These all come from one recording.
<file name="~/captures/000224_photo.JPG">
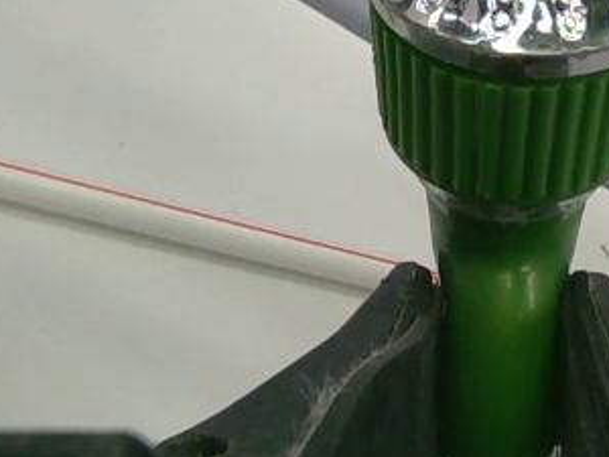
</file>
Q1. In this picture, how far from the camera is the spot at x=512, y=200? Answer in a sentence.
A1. In this image, the depth of the spot at x=512, y=200 is roughly 109 mm.

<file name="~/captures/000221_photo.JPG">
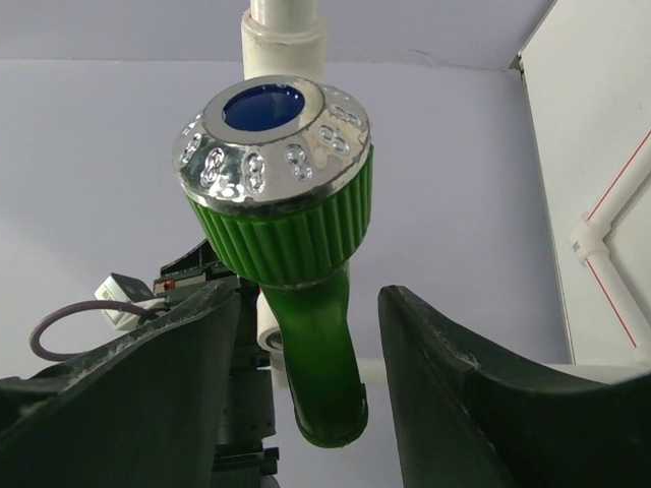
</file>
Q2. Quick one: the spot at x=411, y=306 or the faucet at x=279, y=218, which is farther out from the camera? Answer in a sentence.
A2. Looking at the faucet at x=279, y=218 and the spot at x=411, y=306, the one further back is the spot at x=411, y=306.

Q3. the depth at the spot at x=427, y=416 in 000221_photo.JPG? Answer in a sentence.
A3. The range from the camera to the spot at x=427, y=416 in 000221_photo.JPG is 93 mm.

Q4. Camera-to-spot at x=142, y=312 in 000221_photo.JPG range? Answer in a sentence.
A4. The camera sees the spot at x=142, y=312 in 000221_photo.JPG at a depth of 341 mm.

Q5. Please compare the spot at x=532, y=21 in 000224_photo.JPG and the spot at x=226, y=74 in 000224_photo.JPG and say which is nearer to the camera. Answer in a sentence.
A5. Comparing the spot at x=532, y=21 in 000224_photo.JPG and the spot at x=226, y=74 in 000224_photo.JPG, the smaller distance from the camera belongs to the spot at x=532, y=21 in 000224_photo.JPG.

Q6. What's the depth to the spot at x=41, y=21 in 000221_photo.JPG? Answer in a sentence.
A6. The spot at x=41, y=21 in 000221_photo.JPG lies at roughly 661 mm from the camera.

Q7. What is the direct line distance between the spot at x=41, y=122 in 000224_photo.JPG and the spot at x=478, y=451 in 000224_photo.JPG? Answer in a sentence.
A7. The distance of the spot at x=41, y=122 in 000224_photo.JPG from the spot at x=478, y=451 in 000224_photo.JPG is about 558 mm.

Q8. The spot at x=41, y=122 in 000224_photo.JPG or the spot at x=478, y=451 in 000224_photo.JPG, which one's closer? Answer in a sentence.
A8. Depth-wise, of the spot at x=478, y=451 in 000224_photo.JPG and the spot at x=41, y=122 in 000224_photo.JPG, the nearer is the spot at x=478, y=451 in 000224_photo.JPG.

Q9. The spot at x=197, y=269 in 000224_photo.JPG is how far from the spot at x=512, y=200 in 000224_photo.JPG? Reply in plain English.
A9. Straight-line distance, the spot at x=512, y=200 in 000224_photo.JPG to the spot at x=197, y=269 in 000224_photo.JPG: 490 mm.

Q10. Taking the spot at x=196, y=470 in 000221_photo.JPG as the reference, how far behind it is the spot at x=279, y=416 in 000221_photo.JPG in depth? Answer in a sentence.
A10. The front-to-back separation from the spot at x=196, y=470 in 000221_photo.JPG back to the spot at x=279, y=416 in 000221_photo.JPG is 495 mm.

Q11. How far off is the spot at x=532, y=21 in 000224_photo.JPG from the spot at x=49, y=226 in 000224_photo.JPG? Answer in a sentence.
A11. The spot at x=49, y=226 in 000224_photo.JPG and the spot at x=532, y=21 in 000224_photo.JPG sit about 527 mm from each other.

